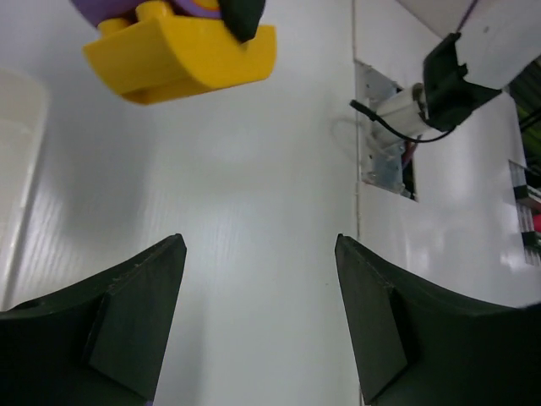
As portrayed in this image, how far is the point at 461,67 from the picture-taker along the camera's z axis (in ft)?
1.186

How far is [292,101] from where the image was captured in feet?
1.368

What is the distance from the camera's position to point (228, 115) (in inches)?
14.11

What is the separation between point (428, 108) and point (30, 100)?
1.331 ft

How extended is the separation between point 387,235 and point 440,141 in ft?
0.865

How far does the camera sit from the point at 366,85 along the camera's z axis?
0.513 metres

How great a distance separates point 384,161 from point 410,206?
8.3cm

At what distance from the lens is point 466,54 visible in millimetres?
355

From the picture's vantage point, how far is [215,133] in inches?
13.56

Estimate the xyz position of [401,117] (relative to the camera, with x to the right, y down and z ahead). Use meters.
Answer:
(0.174, -0.117, 0.452)

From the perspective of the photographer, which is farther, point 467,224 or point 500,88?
point 467,224

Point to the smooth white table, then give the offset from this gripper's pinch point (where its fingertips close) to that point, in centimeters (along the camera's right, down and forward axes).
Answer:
(254, 152), offset (-1.5, -7.4, 21.7)

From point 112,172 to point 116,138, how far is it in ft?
0.105

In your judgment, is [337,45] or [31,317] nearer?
[31,317]

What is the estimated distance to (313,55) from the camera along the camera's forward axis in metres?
0.460

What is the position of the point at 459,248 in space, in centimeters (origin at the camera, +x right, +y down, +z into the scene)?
(31.6, 7.6, 56.0)

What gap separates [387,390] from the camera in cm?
8.6

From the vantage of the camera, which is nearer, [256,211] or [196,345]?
[196,345]
